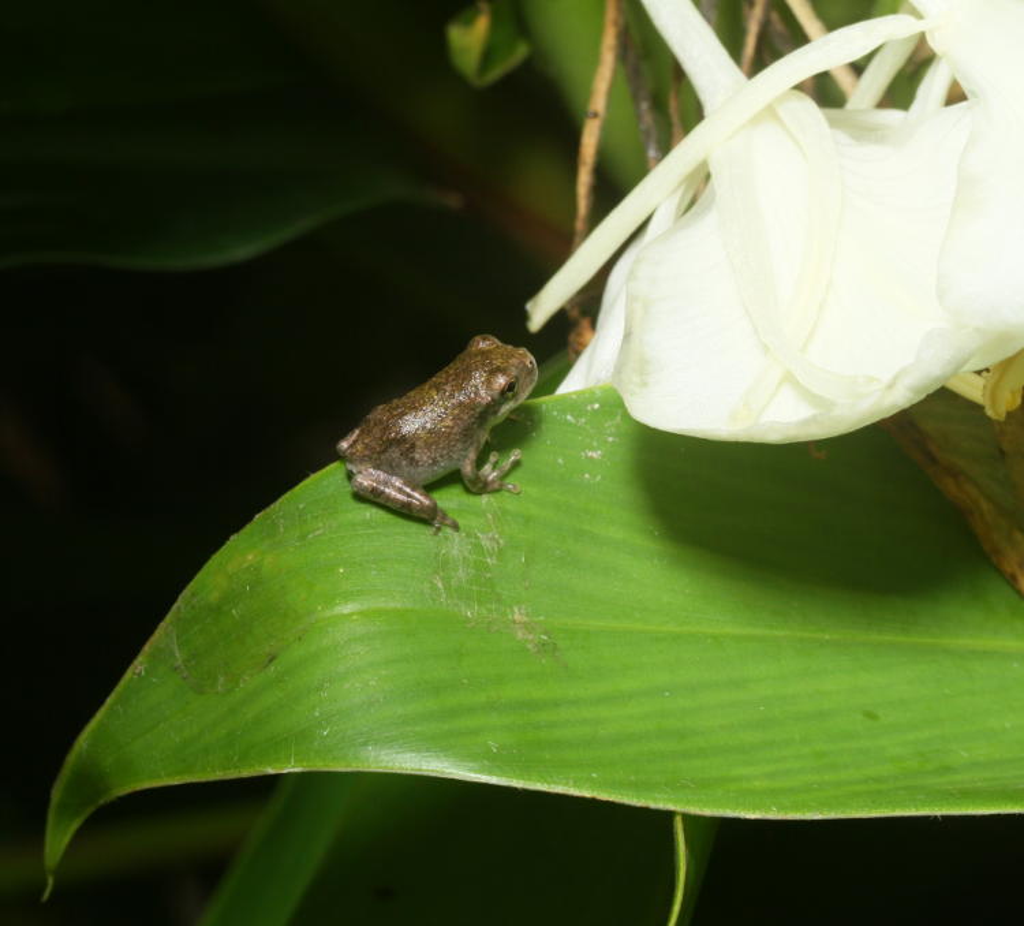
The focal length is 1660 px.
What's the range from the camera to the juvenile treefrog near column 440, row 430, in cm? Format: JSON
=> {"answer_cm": 13.6}
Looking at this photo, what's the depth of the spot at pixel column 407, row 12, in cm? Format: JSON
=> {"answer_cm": 16.8}
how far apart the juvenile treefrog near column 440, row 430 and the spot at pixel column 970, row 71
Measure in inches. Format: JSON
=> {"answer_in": 2.0}
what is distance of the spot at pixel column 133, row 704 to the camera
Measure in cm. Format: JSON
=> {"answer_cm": 11.0}
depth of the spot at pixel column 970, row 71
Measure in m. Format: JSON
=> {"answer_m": 0.106}
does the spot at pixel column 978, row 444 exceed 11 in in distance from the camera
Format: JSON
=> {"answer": false}
